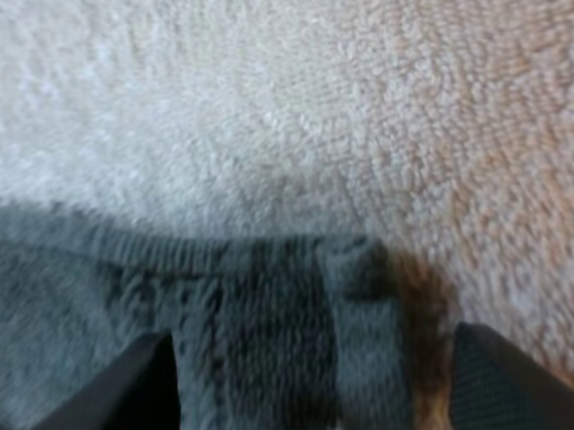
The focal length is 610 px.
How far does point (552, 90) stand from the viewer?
0.121 metres

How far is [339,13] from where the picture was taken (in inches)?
5.07

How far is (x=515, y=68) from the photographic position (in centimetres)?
12.2

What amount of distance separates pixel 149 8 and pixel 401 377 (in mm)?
98

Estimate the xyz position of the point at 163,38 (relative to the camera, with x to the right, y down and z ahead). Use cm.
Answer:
(-2.8, -3.9, 13.9)

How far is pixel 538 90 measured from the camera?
4.77 inches

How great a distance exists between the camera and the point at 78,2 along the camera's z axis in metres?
0.142

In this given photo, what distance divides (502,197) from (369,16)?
0.150 feet

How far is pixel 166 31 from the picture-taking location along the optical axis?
5.45 inches

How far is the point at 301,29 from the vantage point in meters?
0.131

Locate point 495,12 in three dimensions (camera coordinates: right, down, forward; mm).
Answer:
(40, -39, 121)

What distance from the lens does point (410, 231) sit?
0.427 feet

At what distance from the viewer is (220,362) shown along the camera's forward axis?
136 millimetres

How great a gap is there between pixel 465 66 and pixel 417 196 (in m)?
0.027

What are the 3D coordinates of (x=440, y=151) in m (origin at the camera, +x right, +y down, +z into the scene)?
(0.032, -0.013, 0.127)

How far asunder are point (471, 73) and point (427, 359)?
0.198ft

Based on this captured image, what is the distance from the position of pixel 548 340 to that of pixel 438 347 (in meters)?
0.022

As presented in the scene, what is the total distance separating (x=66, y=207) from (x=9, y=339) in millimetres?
35
